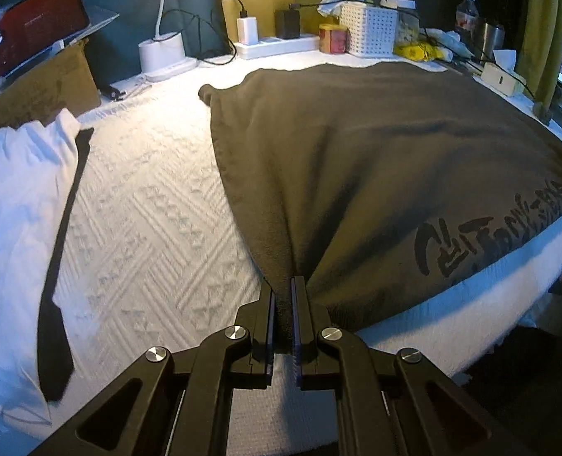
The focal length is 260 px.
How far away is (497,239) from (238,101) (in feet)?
0.915

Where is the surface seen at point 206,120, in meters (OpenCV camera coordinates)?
(-0.082, -0.116, 0.252)

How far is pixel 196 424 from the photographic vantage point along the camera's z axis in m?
0.042

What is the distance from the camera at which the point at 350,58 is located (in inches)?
15.51

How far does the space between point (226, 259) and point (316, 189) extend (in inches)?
2.86

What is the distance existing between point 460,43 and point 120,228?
72.9cm

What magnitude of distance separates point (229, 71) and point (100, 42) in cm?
28.2

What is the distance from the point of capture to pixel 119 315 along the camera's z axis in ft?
0.419

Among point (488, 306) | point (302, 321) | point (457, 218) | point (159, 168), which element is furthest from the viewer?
point (159, 168)

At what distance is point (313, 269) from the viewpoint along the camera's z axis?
133 mm

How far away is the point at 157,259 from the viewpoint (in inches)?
6.00

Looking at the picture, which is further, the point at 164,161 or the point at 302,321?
the point at 164,161

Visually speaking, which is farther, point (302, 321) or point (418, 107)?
point (418, 107)

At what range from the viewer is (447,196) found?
0.531 feet

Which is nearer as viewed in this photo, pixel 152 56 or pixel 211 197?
pixel 211 197

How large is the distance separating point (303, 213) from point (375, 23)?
45.1 cm

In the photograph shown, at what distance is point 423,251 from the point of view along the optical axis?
0.136 meters

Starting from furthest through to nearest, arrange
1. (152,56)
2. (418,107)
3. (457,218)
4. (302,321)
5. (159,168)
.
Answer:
(152,56) > (418,107) > (159,168) > (457,218) > (302,321)

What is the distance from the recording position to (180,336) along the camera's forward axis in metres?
0.123

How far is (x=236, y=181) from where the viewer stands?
17.9cm

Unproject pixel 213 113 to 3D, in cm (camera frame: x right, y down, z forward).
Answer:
(-7.3, -12.1, 24.4)

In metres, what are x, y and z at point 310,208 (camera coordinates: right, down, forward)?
(0.018, -0.012, 0.154)

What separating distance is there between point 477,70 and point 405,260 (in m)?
0.604
